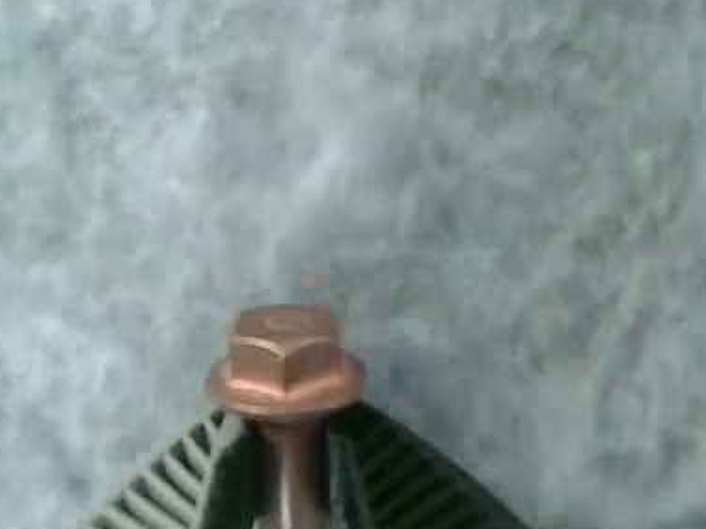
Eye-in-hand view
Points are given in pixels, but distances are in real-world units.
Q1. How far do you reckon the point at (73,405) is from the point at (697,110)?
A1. ~10.2 cm

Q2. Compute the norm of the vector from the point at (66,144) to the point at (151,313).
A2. Approximately 2.7 cm.

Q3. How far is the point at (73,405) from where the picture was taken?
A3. I'd estimate 12.6 cm.

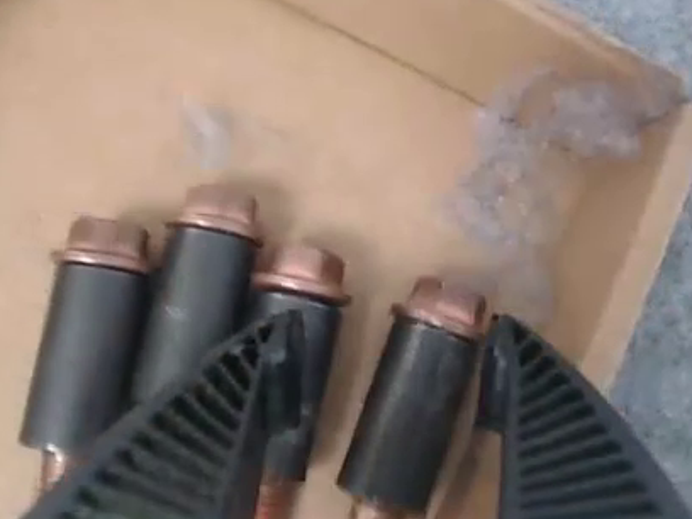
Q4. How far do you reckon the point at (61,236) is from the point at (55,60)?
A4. ~4.2 cm

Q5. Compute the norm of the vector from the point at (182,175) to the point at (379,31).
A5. Approximately 5.6 cm.

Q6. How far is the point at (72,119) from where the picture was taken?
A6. I'd estimate 17.3 cm.

